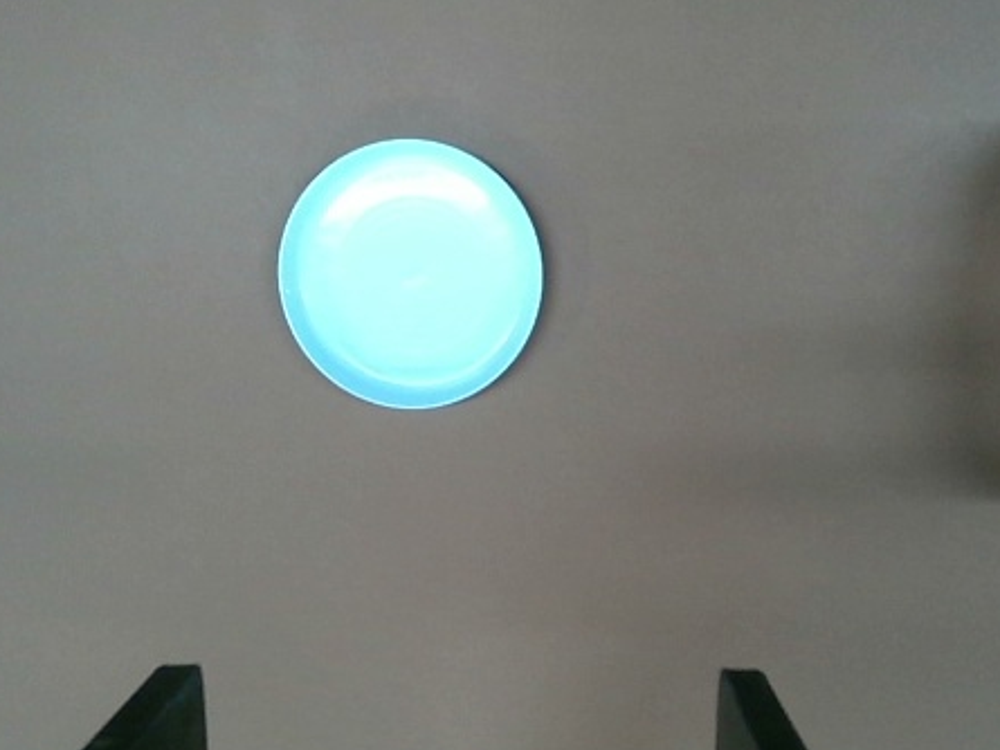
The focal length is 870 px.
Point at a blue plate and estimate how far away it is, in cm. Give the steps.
Pixel: (410, 257)
Edges: (411, 140), (411, 407)
Apparent span = 407 - 140 = 267 px
Physical span ≈ 18.5 cm
Distance = focal length * physical span / apparent span = 870 * 18.5 / 267 = 60.3 cm
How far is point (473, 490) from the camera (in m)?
0.645
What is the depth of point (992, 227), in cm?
57.9
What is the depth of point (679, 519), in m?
0.634
